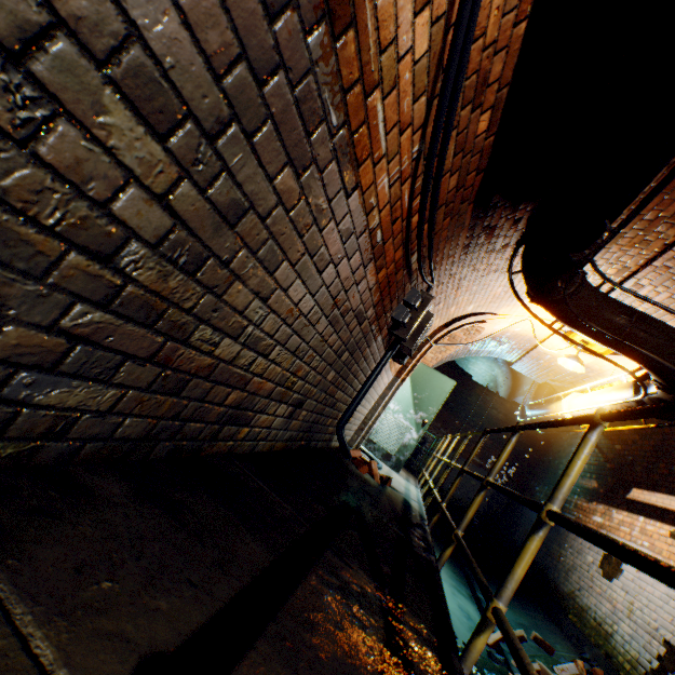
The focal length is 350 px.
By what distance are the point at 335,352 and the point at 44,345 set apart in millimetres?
1813

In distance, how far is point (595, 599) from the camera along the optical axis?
18.9ft

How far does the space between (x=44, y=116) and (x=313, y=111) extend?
690 millimetres

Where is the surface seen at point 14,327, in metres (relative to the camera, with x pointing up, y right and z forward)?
(0.02, -0.64, 0.69)

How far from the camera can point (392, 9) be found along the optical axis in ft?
3.39

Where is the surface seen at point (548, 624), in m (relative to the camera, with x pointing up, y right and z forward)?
(-4.97, 3.64, 5.99)

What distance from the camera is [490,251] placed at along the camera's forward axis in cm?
384

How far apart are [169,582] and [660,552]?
7169 mm

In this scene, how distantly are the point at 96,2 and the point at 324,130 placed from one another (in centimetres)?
68

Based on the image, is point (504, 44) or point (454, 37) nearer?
point (454, 37)

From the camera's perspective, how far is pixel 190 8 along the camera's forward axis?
637 mm

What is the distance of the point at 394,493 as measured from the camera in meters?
4.33

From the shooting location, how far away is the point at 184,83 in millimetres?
700

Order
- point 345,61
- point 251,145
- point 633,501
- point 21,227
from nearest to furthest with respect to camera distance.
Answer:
point 21,227 → point 251,145 → point 345,61 → point 633,501

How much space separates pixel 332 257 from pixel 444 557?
239 cm

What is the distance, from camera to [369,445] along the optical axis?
6962mm

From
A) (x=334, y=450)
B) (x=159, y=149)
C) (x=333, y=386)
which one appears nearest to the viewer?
(x=159, y=149)

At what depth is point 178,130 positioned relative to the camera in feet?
2.43

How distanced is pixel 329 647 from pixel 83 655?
0.69 metres

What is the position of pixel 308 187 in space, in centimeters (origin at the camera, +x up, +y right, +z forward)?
(52, -10, 120)

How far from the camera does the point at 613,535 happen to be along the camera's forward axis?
6203 mm

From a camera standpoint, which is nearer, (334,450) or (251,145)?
(251,145)

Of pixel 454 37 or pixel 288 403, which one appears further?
pixel 288 403
